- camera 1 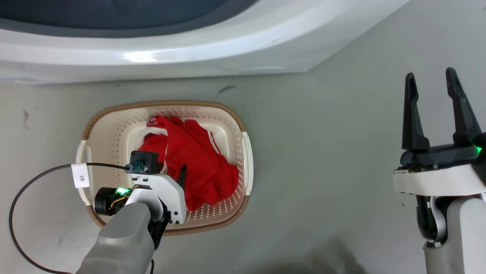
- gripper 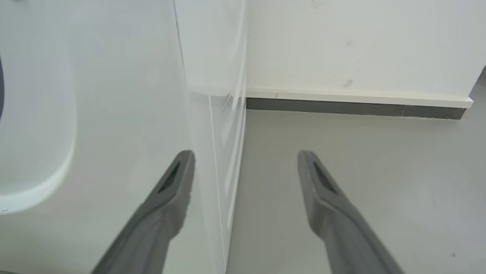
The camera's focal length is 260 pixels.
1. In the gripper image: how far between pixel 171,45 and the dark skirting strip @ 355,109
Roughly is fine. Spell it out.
Eight hundred two millimetres.
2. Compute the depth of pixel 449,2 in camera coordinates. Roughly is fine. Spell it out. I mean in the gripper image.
Six hundred twenty-nine millimetres.
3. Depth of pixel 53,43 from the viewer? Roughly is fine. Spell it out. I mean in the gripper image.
One hundred sixty-eight millimetres.
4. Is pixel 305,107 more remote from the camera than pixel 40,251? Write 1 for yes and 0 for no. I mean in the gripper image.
1
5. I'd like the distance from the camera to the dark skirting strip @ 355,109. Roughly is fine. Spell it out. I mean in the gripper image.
Eight hundred forty millimetres.
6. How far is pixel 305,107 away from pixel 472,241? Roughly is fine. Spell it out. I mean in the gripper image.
Five hundred thirty-six millimetres.
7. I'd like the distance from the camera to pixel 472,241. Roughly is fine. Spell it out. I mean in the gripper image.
Five hundred fourteen millimetres.
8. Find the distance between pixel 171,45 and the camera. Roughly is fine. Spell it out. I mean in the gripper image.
One hundred forty-five millimetres.
